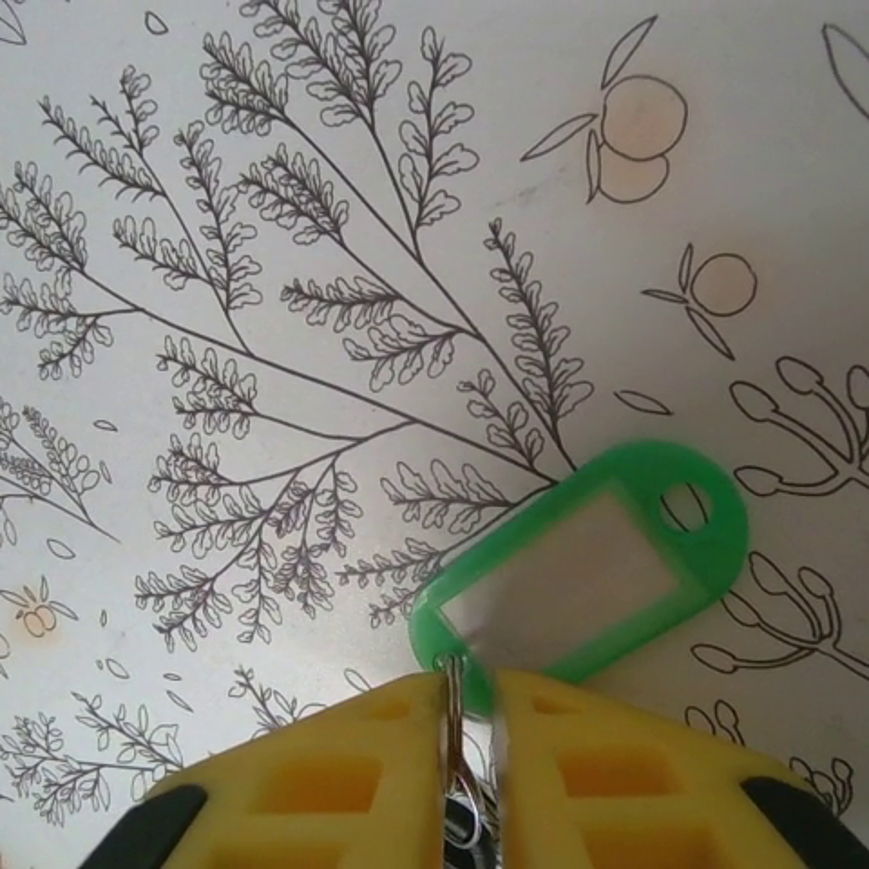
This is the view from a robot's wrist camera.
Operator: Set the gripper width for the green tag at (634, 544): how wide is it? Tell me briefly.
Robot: Maybe 2 centimeters.
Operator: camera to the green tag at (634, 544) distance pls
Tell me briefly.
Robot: Maybe 9 centimeters.
